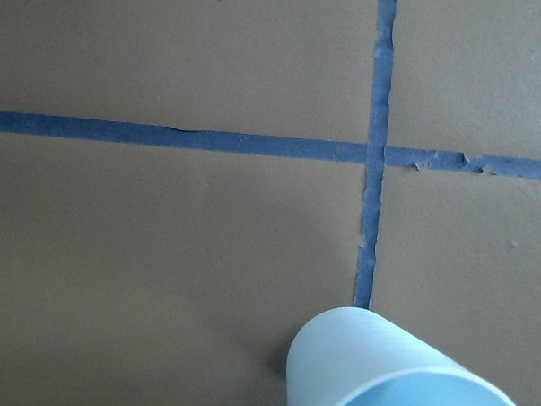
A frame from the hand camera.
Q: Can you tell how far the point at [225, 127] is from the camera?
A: 20.3 cm.
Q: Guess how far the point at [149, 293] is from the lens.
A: 20.2 cm.
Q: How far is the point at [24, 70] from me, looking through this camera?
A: 19.0 cm.
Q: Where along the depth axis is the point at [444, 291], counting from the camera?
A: 22.0 cm.
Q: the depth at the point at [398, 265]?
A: 21.6 cm.
